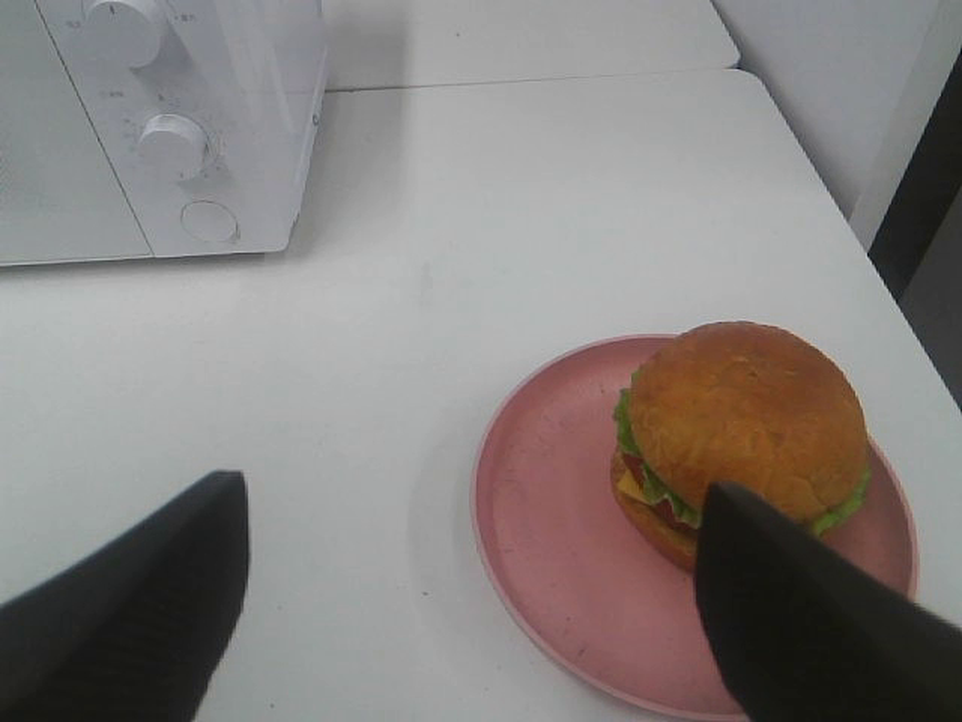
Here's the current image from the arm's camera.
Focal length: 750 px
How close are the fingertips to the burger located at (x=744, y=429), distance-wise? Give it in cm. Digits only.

19.6

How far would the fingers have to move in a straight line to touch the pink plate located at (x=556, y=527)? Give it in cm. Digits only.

24.5

